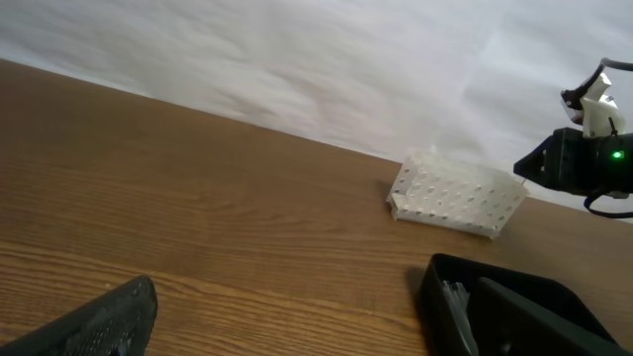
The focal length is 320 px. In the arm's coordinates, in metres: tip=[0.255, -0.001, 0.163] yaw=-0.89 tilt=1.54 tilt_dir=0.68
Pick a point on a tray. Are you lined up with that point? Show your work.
Tray: at (434, 272)
Going straight down, the gripper lands: below the picture
Offset right in the picture: about 0.156 m
Offset up in the picture: about 0.183 m
Picture right, in the arm's axes = (cos(yaw), sin(yaw)) = (cos(-0.89), sin(-0.89)) = (0.629, -0.777)
Picture up, in the arm's axes = (-sin(yaw), cos(yaw)) = (0.777, 0.629)
Move = offset right * picture right + offset up * picture up = 0.156 * (0.629, -0.777) + 0.183 * (0.777, 0.629) = (0.240, -0.006) m
Goal = tip + move = (0.255, -0.001) + (0.240, -0.006) = (0.495, -0.007) m
Length of the move = sqrt(0.240^2 + (-0.006)^2) = 0.240 m
Lined up (within 0.02 m)? 0.240 >= 0.02, so no
